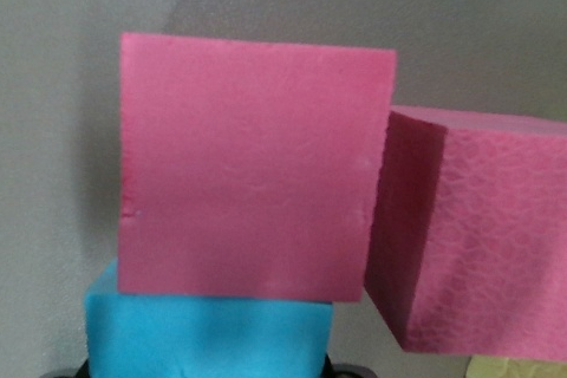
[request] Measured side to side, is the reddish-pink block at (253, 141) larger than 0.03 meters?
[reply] Yep
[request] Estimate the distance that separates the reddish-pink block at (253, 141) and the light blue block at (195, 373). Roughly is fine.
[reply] 0.06 meters
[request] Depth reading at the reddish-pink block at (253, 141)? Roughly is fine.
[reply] 0.09 meters
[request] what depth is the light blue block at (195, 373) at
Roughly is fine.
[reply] 0.11 meters
